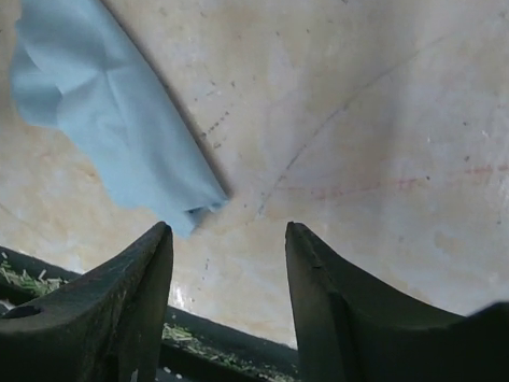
<question>Report the distance the light blue cloth at (x=83, y=82) lies ahead of the fingertips along the gripper's heading. [inches] Tell me briefly.</question>
<answer>2.9 in.</answer>
<question>The gripper must shift which way to line up with the light blue cloth at (x=83, y=82), left or right? Tell me briefly.</question>
<answer>Should be left.</answer>
